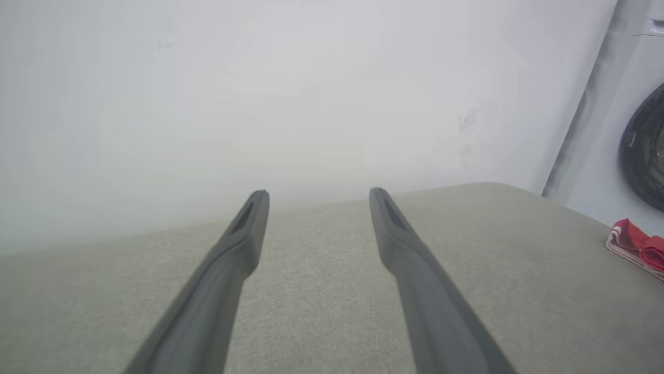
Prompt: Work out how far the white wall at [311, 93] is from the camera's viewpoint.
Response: The camera sees the white wall at [311, 93] at a depth of 54.7 centimeters.

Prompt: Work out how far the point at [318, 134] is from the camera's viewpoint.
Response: The camera sees the point at [318, 134] at a depth of 58.7 centimeters.

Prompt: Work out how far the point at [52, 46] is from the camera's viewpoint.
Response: The camera sees the point at [52, 46] at a depth of 37.5 centimeters.

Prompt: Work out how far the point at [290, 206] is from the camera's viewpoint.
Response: The camera sees the point at [290, 206] at a depth of 62.2 centimeters.

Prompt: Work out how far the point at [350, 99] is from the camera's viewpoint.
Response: The camera sees the point at [350, 99] at a depth of 58.6 centimeters.

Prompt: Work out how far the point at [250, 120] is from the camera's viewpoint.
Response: The camera sees the point at [250, 120] at a depth of 52.1 centimeters.

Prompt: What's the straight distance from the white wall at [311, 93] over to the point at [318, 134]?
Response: The distance of the white wall at [311, 93] from the point at [318, 134] is about 9.0 centimeters.

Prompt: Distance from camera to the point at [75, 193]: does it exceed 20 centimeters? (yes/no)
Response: Yes

